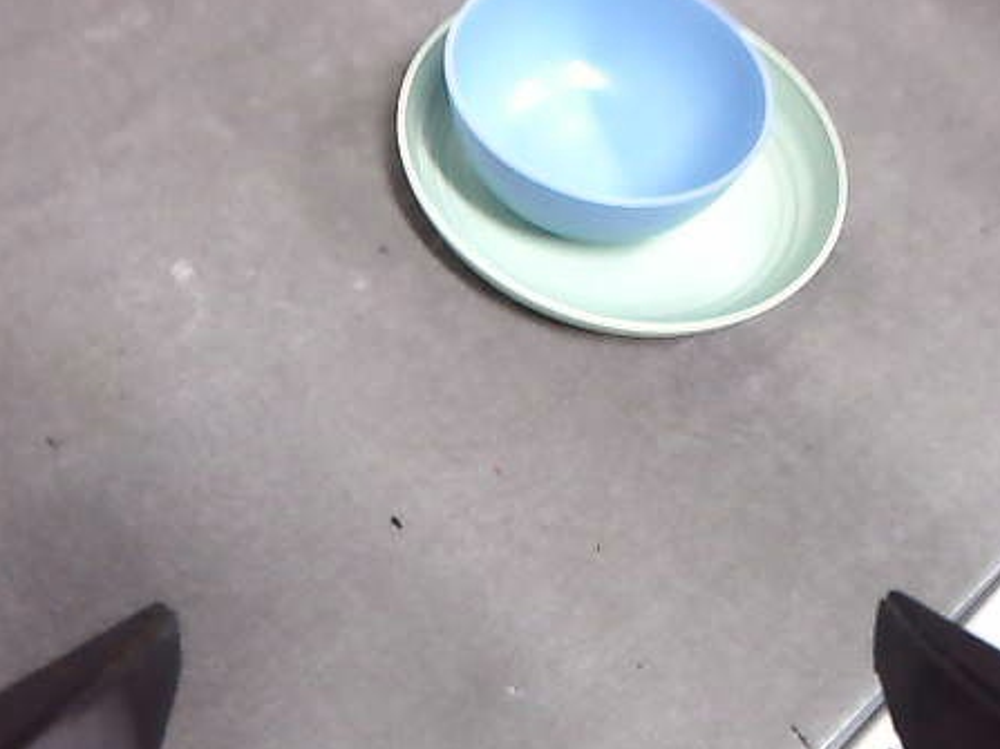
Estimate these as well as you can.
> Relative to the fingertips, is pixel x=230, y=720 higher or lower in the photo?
lower
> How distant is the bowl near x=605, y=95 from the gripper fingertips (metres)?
roughly 0.386 metres
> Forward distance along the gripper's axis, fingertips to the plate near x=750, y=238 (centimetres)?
roughly 35.1 centimetres
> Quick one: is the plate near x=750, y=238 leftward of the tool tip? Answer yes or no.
no
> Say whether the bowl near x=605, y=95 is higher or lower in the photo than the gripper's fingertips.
higher
